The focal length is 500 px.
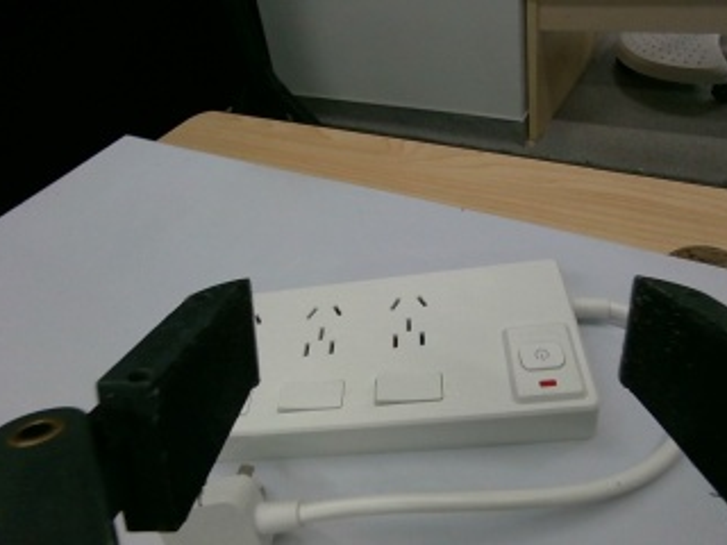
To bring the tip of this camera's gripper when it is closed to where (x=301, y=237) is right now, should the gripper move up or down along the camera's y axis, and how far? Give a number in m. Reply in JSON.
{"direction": "up", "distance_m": 0.031}

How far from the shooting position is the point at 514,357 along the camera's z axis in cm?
20.8

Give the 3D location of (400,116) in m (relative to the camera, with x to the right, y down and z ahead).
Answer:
(0.127, -0.519, 1.640)

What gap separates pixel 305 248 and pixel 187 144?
0.286 meters

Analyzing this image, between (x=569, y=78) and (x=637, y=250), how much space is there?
1536 millimetres

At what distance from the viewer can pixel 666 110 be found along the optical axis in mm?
1431

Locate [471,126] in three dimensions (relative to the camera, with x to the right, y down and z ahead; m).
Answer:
(0.339, -0.458, 1.523)

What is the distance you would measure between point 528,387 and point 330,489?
0.313 feet

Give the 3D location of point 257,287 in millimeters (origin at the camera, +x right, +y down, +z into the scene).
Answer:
(-67, 10, 324)

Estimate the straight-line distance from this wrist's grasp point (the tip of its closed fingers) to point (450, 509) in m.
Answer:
0.105

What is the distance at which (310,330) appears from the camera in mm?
251

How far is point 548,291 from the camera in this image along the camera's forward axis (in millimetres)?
232

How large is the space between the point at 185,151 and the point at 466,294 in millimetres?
360

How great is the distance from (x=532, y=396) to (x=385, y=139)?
1.069 ft

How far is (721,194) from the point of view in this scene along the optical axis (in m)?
0.313

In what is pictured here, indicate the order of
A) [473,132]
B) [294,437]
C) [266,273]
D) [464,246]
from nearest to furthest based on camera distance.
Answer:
1. [294,437]
2. [464,246]
3. [266,273]
4. [473,132]

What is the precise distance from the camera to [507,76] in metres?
1.364

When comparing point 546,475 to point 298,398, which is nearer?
point 546,475

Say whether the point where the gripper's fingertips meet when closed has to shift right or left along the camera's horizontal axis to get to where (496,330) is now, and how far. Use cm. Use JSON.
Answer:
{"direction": "right", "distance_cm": 4.5}

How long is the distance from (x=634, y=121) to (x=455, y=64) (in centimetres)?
56.8

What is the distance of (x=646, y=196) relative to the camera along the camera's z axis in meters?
0.329

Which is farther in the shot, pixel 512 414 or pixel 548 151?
pixel 548 151

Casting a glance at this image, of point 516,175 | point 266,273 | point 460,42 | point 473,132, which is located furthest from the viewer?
point 473,132

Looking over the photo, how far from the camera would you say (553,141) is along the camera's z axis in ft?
4.755

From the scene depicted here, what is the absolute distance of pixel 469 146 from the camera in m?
1.512

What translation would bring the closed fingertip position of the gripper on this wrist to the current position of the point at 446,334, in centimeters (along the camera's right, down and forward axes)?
(2.2, 2.3, 11.7)

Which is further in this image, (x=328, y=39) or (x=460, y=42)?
(x=328, y=39)
